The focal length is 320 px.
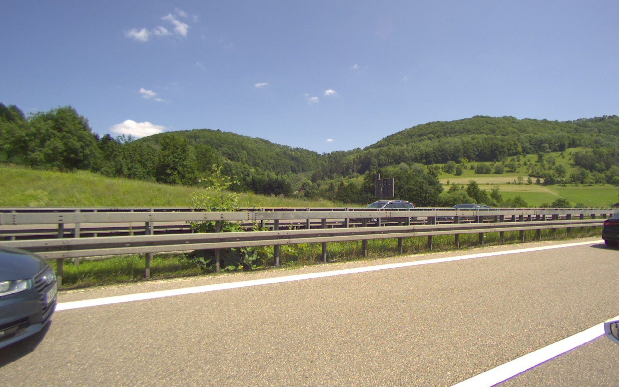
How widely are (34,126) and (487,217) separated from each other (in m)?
54.6

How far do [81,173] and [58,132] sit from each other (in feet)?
83.1

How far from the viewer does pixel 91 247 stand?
530 cm

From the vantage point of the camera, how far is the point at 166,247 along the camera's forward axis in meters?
5.93

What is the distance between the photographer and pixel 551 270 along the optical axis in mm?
6780

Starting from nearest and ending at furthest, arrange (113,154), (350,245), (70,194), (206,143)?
(350,245) < (70,194) < (113,154) < (206,143)

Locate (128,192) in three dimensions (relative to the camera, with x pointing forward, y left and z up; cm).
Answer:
(2584, 1496, 25)

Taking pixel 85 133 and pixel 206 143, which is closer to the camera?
pixel 85 133

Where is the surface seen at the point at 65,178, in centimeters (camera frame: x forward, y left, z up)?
(2539, 1968, 136)

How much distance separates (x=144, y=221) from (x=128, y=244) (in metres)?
0.53

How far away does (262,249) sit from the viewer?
305 inches

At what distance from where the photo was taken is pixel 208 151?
230 ft

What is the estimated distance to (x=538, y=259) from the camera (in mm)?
7942

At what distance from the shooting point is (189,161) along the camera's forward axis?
58851 millimetres

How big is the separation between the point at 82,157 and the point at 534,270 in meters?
55.9

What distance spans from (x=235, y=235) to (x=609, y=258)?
9.55 m

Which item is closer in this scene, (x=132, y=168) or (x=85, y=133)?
(x=85, y=133)

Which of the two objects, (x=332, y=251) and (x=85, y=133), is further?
(x=85, y=133)

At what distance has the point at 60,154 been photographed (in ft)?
144

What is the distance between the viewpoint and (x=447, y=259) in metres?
7.71

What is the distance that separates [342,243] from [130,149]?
5414cm

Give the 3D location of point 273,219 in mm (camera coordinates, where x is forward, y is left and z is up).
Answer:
(7367, 895, -519)

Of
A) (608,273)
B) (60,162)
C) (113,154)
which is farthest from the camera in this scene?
(113,154)
